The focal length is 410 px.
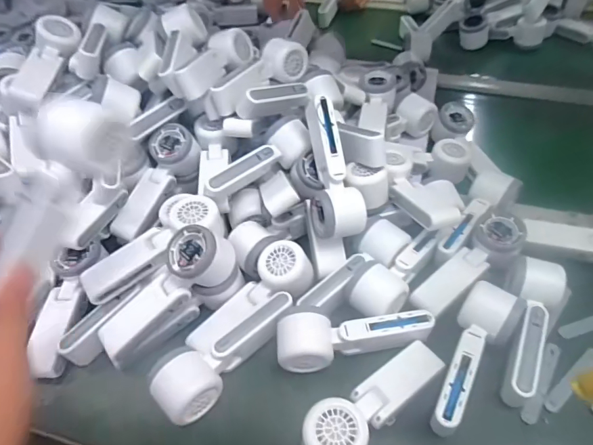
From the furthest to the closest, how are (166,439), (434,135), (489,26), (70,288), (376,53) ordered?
(376,53) > (489,26) > (434,135) > (70,288) > (166,439)

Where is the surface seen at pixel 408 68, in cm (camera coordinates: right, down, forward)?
(19.2, -26.3, 70.3)

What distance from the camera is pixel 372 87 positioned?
25.35 inches

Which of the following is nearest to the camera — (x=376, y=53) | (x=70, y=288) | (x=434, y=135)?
(x=70, y=288)

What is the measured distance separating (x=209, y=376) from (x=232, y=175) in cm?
23.2

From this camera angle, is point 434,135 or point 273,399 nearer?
point 273,399

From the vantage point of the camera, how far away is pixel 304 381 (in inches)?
17.57

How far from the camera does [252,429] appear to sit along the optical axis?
419mm

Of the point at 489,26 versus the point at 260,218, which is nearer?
the point at 260,218

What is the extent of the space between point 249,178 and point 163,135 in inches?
5.54

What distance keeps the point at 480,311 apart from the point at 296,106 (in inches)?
14.33

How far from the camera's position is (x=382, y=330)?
16.56 inches

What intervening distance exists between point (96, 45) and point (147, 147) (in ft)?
0.592

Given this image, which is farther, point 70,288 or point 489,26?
point 489,26

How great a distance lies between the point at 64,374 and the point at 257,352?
0.216m

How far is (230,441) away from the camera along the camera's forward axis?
1.345 ft

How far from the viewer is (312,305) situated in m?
0.452

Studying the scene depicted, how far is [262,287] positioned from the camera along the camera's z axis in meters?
0.486

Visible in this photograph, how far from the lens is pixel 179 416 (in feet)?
1.285

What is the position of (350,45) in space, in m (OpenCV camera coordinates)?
(0.148, -0.479, 1.121)

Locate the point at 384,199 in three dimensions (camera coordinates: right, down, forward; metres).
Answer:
(0.112, -0.029, 0.520)

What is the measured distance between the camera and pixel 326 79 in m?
0.606

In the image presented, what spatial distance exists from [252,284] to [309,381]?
0.128 metres
